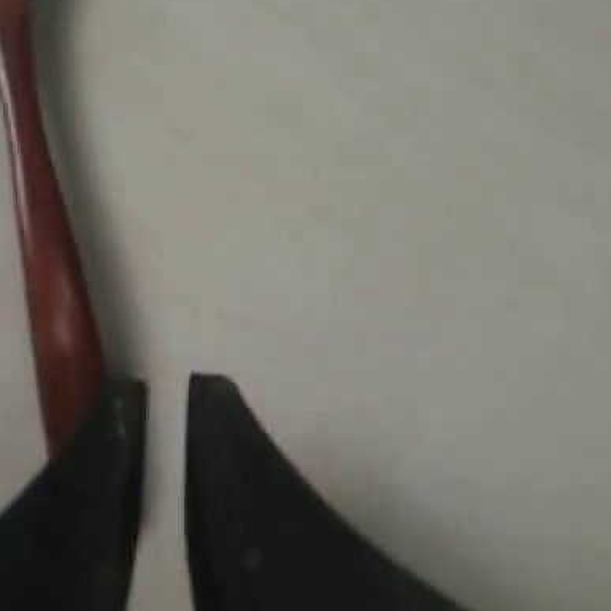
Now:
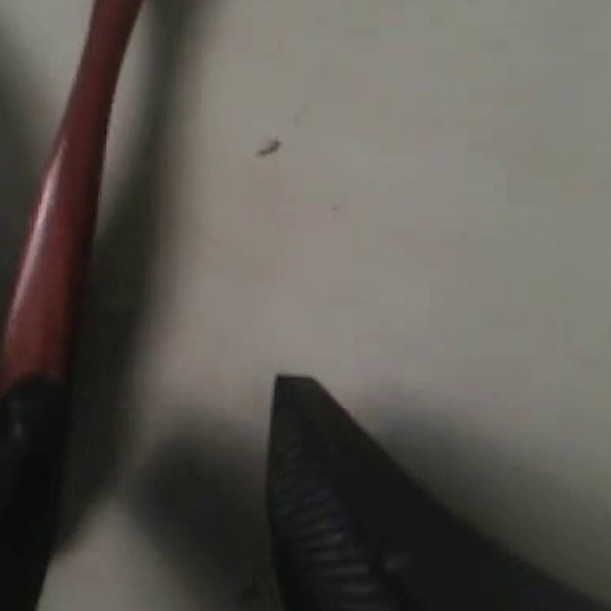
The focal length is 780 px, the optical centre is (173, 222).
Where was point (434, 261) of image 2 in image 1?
[220, 71]
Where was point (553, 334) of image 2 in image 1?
[294, 137]
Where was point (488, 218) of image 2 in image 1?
[262, 49]
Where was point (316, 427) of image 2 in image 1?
on the gripper
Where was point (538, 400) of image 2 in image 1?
[278, 181]
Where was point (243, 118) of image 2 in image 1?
out of view
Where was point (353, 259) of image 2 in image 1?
[161, 59]
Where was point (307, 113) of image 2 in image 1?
out of view
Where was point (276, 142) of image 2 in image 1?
out of view
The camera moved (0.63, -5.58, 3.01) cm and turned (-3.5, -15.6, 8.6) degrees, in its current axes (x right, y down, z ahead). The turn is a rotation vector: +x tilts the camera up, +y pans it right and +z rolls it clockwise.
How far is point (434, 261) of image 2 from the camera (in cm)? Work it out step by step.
In image 1: (220, 71)
Lens distortion: small
Without the rotation = (220, 71) rotated by (3.5, 15.6, -8.6) degrees = (415, -11)
Parallax in y = -11 − 261 = -272 px
Pixels from centre = -11 − 222 = -233 px
Depth = (focal length × move down − pixels from centre × move ahead) ÷ parallax = (780 × (-5.58) − (-233) × 3.01) ÷ (-272) = (-4352.4 − (-701.33)) ÷ (-272) = -3651.07 ÷ (-272) = 13.4 cm
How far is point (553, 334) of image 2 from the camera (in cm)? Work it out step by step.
In image 1: (294, 137)
Lens distortion: small
Without the rotation = (294, 137) rotated by (3.5, 15.6, -8.6) degrees = (509, 43)
Parallax in y = 43 − 334 = -291 px
Pixels from centre = 43 − 222 = -179 px
Depth = (focal length × move down − pixels from centre × move ahead) ÷ parallax = (780 × (-5.58) − (-179) × 3.01) ÷ (-291) = (-4352.4 − (-538.79)) ÷ (-291) = -3813.61 ÷ (-291) = 13.1 cm
